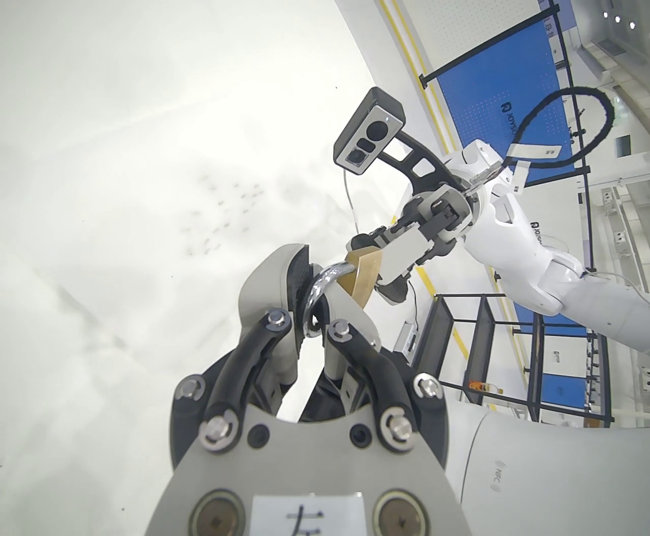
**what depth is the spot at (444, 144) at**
Somewhere near 2434 millimetres.

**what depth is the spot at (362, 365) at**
Somewhere near 80 millimetres.

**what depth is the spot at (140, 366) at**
Somewhere near 213 millimetres.

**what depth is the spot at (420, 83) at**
Somewhere near 2213 millimetres.

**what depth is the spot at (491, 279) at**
Somewhere near 3608 millimetres.

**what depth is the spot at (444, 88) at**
Somewhere near 2152 millimetres.

